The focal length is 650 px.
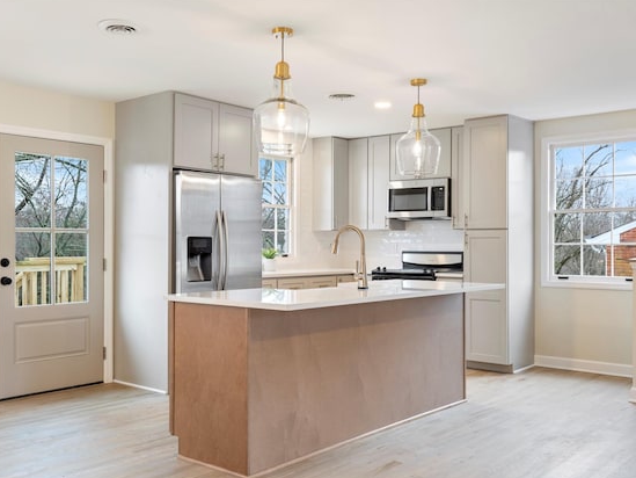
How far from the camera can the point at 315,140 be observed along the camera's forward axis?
282 inches

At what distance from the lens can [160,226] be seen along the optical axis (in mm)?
4978

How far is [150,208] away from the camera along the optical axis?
5073 millimetres

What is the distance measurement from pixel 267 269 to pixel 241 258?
1210mm

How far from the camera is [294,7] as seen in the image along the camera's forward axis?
3246mm

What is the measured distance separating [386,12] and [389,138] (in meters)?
3.64

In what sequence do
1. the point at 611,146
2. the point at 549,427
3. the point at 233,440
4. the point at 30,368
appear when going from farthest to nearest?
the point at 611,146
the point at 30,368
the point at 549,427
the point at 233,440

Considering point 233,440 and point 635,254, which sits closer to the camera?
point 233,440

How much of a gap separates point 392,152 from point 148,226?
2.89 metres

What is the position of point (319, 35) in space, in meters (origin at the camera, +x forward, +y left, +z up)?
(3.65, -0.01, 1.15)

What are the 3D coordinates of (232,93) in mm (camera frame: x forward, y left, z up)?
(5033, 665, 1128)

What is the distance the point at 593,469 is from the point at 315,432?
1425mm

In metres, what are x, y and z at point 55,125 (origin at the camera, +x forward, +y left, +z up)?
(5.02, 2.03, 0.87)

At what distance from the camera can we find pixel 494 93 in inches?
198

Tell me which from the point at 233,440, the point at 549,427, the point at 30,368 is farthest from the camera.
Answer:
the point at 30,368

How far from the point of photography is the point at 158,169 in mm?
5007

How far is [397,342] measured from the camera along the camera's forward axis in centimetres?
407

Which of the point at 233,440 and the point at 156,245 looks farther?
the point at 156,245

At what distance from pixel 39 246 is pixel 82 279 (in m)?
0.44

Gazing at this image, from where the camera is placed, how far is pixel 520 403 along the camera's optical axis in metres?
4.65

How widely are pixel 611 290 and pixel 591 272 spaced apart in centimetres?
28

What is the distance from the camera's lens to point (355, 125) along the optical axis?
644cm

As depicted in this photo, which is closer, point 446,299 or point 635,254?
point 446,299
